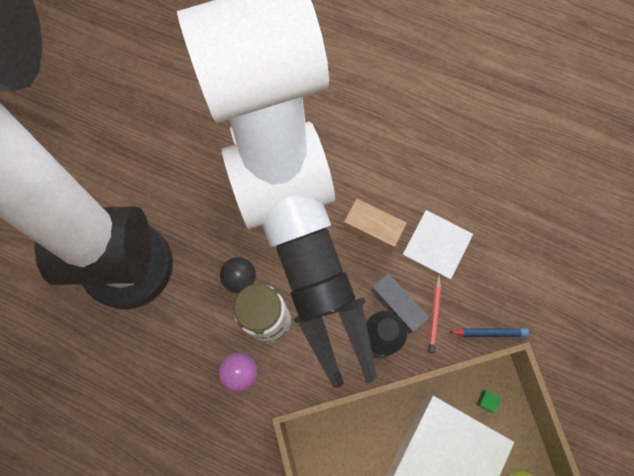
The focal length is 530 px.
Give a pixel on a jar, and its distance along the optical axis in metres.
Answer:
(262, 312), 0.707 metres

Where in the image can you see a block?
(399, 302)

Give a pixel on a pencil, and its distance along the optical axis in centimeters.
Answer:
(435, 316), 84.0 centimeters

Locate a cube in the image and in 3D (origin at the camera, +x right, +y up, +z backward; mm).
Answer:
[488,401], at (254, -241, -787)

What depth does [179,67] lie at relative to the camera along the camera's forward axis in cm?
98.5

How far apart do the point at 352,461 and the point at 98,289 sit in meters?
0.470

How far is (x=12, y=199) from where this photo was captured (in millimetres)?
527

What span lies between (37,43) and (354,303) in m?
0.385

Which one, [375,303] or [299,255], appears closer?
[299,255]

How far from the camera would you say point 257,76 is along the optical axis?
1.342 ft

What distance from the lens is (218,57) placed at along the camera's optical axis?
397 millimetres

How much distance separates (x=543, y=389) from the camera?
2.442ft

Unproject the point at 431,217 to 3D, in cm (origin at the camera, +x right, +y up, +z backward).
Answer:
(19.1, 3.4, -88.9)

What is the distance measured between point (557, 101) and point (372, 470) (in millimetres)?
698

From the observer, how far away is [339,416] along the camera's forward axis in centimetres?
81.0

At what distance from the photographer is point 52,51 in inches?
39.44

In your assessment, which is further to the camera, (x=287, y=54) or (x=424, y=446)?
(x=424, y=446)

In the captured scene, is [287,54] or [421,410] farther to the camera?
[421,410]

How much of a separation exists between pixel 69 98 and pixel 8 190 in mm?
527

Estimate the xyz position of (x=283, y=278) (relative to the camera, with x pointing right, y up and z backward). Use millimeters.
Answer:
(-54, -66, -873)

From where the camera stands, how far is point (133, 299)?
834mm
